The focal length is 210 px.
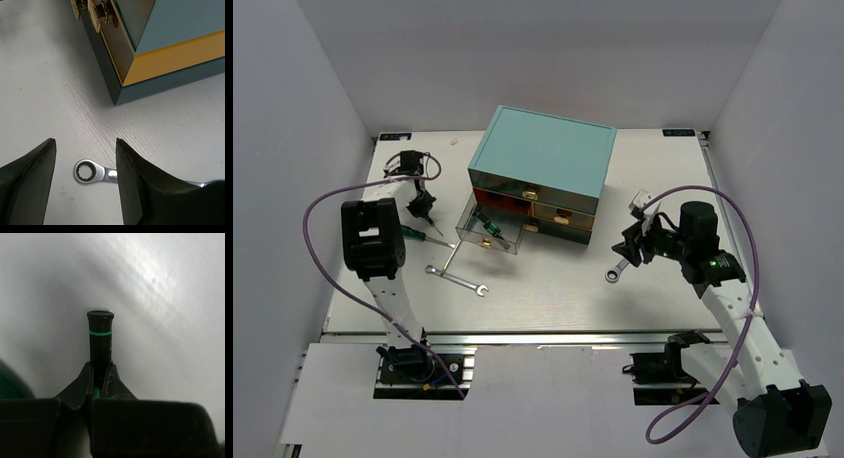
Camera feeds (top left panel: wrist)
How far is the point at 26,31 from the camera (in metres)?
0.362

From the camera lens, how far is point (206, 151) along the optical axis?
1.118 feet

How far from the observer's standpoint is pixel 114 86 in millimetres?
301

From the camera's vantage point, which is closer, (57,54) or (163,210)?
(163,210)

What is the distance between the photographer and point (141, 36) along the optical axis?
0.562 feet

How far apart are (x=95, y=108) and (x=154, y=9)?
0.212m

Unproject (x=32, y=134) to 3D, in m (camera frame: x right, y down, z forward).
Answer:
(-0.123, 0.033, 0.316)

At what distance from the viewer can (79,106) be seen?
33.7 cm

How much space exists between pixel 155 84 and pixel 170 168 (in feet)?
0.424

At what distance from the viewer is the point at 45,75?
34.5 cm

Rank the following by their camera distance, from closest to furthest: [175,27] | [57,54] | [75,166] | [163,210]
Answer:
[163,210]
[175,27]
[75,166]
[57,54]

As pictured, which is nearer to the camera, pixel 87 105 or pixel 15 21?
pixel 87 105

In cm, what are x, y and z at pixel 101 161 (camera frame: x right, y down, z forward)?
(-1.7, 7.3, 31.7)

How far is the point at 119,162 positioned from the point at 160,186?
0.182ft

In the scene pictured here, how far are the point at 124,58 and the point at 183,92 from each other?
175 millimetres

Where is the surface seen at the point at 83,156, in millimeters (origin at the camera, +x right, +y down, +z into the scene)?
(-43, 67, 316)

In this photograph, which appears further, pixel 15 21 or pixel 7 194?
pixel 15 21

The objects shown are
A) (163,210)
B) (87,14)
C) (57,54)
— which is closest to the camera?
(163,210)

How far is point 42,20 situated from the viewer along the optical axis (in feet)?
1.220

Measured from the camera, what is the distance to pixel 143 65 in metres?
0.224

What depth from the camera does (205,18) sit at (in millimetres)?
182

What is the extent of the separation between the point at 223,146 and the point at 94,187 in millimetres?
212
